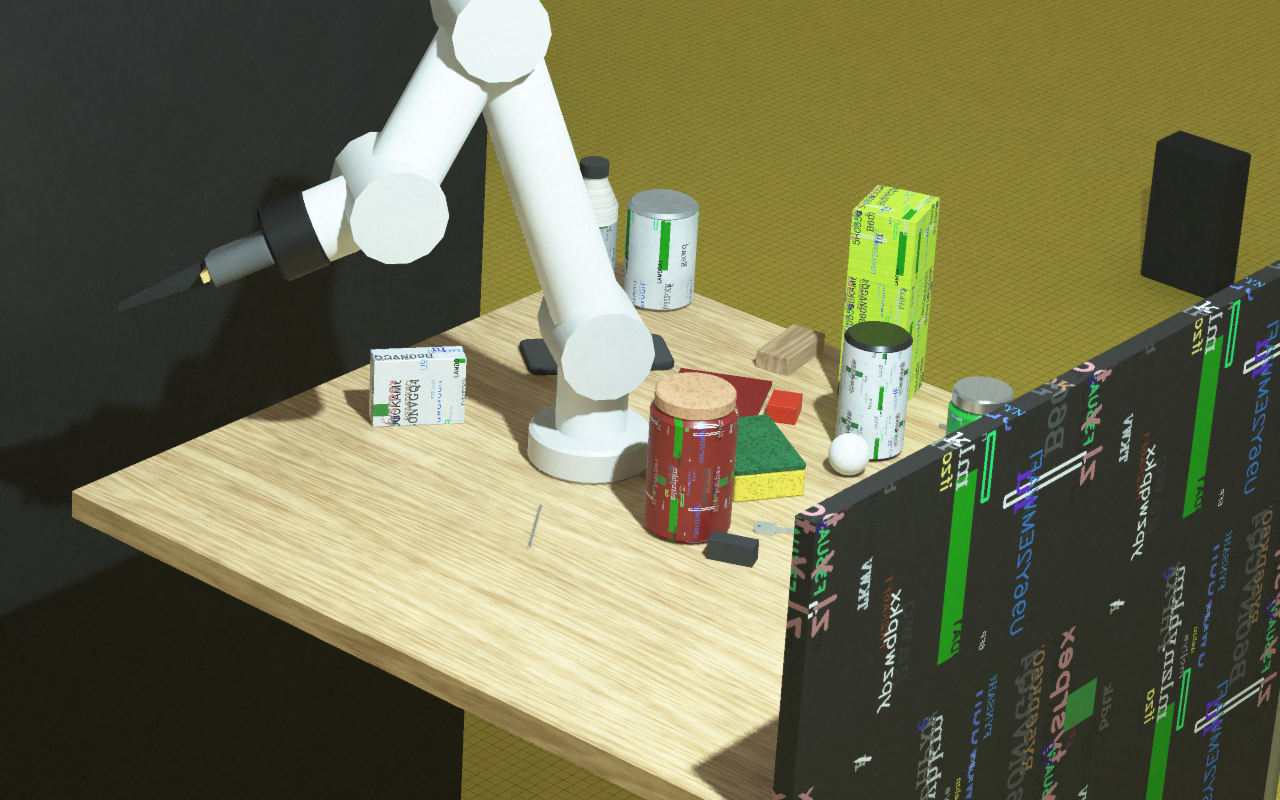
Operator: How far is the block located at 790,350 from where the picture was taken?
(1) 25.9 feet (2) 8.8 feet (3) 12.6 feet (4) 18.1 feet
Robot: 3
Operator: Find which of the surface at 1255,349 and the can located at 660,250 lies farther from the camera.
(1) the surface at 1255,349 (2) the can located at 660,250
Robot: 2
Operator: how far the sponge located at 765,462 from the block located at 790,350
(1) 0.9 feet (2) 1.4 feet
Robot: 1
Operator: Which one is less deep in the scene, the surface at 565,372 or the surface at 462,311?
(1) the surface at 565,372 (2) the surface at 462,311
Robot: 1
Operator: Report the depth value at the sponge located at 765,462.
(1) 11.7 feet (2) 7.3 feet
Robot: 1
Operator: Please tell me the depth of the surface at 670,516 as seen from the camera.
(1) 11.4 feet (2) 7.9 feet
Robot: 1
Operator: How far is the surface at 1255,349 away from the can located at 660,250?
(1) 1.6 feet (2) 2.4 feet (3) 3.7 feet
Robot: 2
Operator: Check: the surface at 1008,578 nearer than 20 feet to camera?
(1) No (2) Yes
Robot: 2
